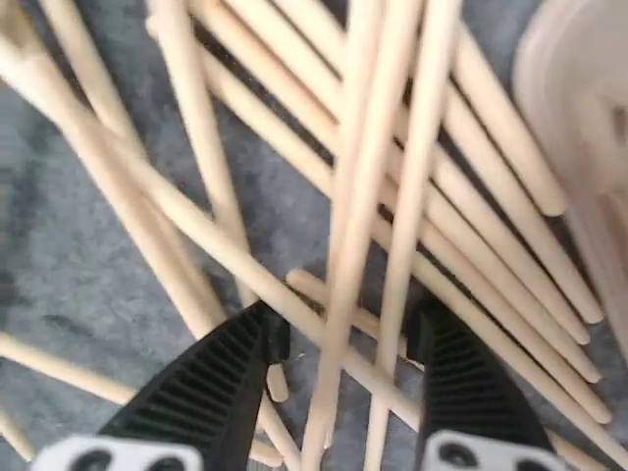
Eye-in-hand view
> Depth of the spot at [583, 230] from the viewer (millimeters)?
Somewhere near 100 mm.
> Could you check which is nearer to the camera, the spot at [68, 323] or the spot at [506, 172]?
The spot at [506, 172] is the nearer one.
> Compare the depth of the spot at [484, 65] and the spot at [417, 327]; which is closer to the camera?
The spot at [484, 65].
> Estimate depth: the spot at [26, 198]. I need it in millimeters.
Close to 111 mm.
